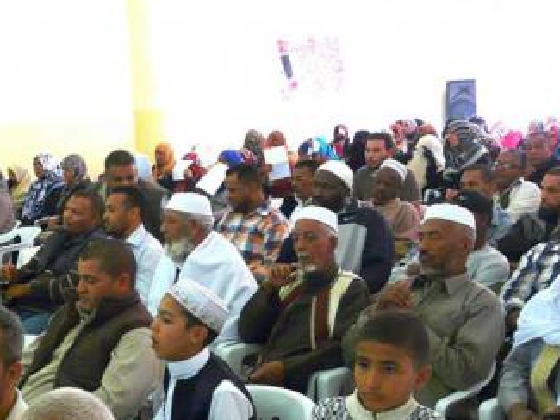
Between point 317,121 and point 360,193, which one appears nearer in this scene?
point 360,193

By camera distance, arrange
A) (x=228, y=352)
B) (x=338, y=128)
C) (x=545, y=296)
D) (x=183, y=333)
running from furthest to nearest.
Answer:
(x=338, y=128) > (x=228, y=352) > (x=545, y=296) > (x=183, y=333)

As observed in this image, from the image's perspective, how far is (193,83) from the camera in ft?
42.8

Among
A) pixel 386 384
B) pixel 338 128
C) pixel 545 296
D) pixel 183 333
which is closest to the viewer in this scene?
pixel 386 384

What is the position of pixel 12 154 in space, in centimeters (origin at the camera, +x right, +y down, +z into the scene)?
(-317, -67, 1087)

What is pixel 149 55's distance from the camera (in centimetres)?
1236

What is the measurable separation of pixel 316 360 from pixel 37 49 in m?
8.38

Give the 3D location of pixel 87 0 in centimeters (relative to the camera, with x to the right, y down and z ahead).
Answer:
(-243, -264, 1167)

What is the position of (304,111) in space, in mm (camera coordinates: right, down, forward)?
(372, -1583, 15133)

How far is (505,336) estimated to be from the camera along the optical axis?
3783 millimetres

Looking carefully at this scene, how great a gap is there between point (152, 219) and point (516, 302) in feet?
8.95

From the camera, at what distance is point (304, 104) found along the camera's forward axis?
15122 millimetres

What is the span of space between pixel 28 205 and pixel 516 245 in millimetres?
5195

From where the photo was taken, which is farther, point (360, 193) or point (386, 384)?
point (360, 193)

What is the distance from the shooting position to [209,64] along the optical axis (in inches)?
523

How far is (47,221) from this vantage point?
817cm

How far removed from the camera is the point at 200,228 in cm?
491

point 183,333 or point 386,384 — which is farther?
point 183,333

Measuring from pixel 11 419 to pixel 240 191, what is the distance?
11.0ft

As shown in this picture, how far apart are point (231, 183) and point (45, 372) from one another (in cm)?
235

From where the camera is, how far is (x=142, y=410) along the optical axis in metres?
3.47

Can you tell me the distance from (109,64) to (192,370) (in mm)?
9784

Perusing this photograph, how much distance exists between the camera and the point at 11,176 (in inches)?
408
